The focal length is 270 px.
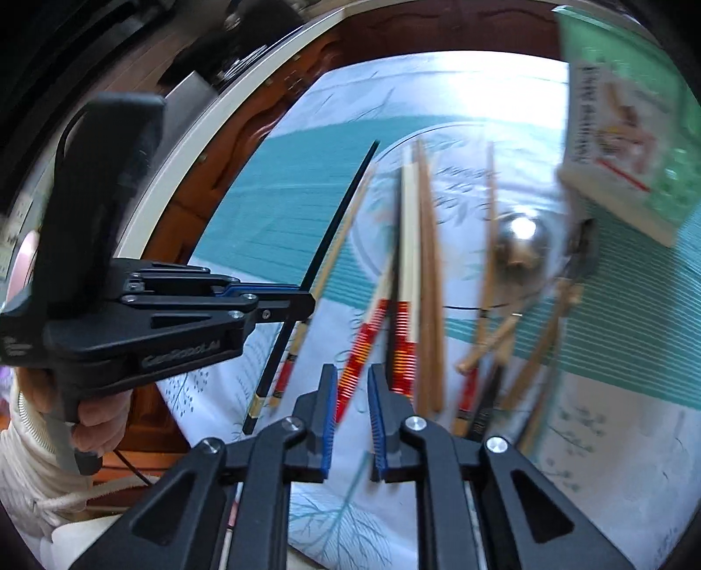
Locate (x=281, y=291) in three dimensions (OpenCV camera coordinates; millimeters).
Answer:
(-40, -6, 149)

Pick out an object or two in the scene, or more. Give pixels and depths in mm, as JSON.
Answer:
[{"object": "striped chopsticks", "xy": [405, 307], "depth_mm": 178}]

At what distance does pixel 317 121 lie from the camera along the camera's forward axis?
33.5 centimetres

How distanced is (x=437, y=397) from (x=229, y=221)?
0.33 m

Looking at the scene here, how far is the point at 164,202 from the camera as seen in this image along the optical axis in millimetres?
339

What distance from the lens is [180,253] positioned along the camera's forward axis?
1.327 ft

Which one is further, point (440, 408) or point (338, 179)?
point (338, 179)

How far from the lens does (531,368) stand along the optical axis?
130 millimetres

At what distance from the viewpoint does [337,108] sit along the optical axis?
32.9cm

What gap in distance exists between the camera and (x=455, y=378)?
0.506 ft

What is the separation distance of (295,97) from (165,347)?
66.4 cm

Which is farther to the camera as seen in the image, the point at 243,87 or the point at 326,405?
the point at 243,87

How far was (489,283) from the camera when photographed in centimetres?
16.2

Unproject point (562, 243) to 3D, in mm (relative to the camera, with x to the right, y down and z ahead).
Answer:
(152, -42, 146)

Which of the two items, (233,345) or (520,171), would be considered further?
(520,171)

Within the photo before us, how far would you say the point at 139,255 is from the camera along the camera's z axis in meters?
0.32

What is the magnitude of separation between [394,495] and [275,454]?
126 mm

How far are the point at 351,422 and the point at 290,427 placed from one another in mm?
109
